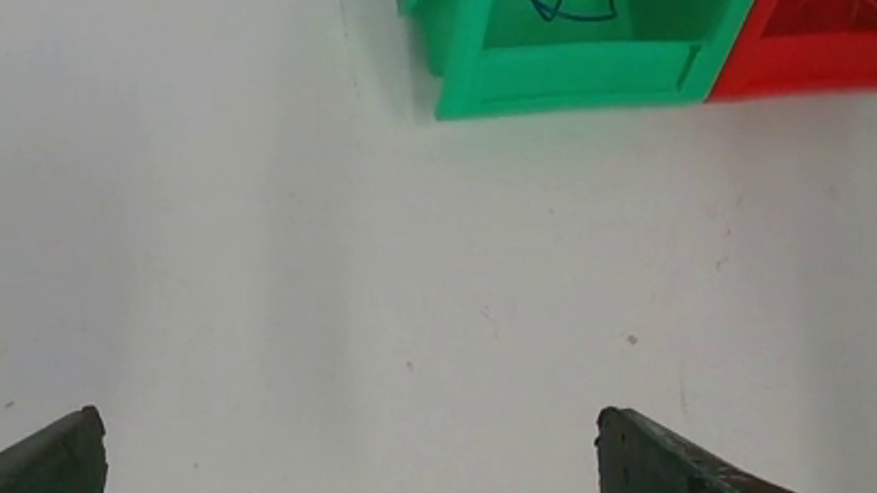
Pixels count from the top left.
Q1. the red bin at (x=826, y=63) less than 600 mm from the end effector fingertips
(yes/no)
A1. yes

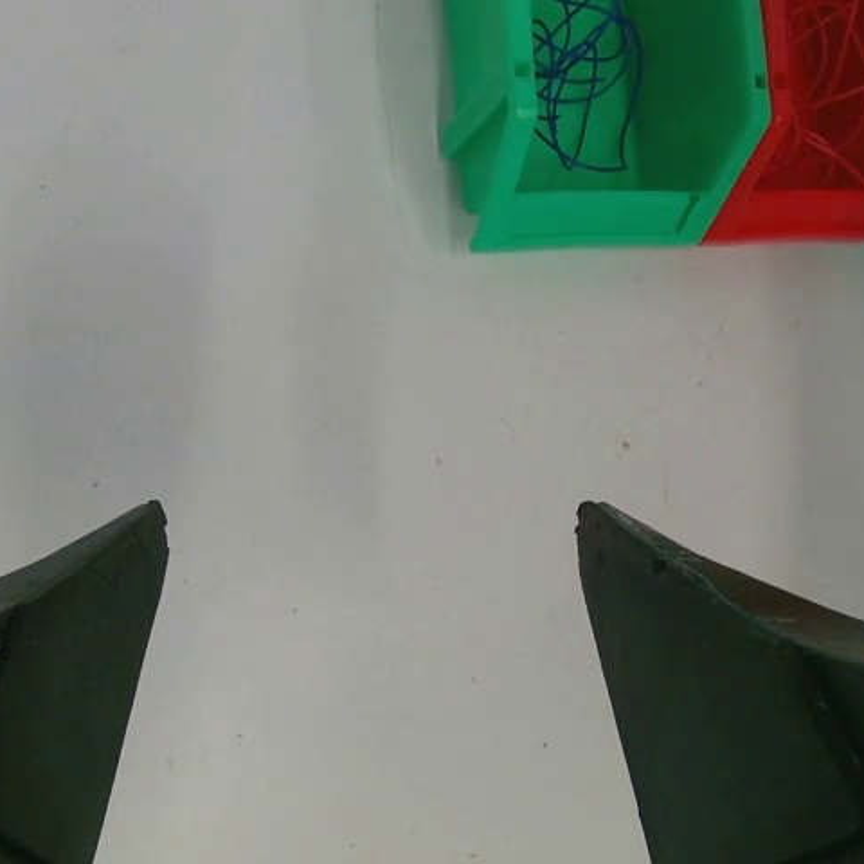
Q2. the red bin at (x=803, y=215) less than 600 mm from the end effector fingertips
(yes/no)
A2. yes

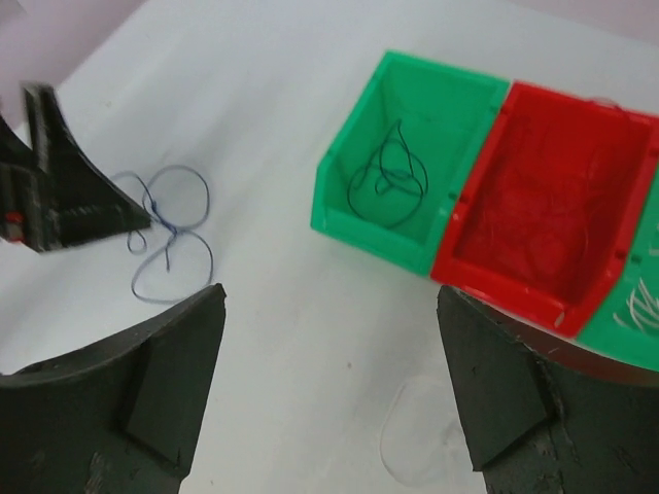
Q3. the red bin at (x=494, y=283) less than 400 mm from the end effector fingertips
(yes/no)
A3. yes

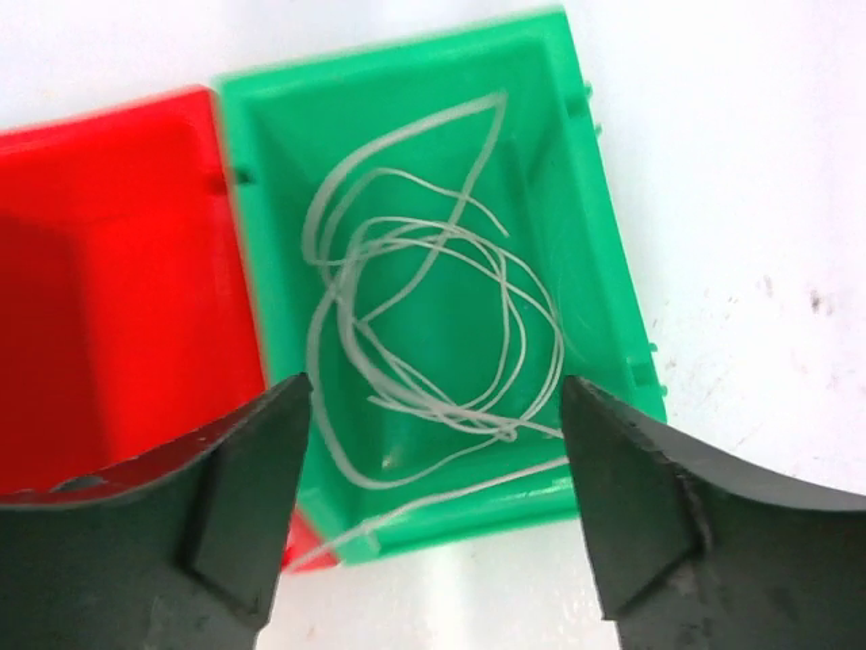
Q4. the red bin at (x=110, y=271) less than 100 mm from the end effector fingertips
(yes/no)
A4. no

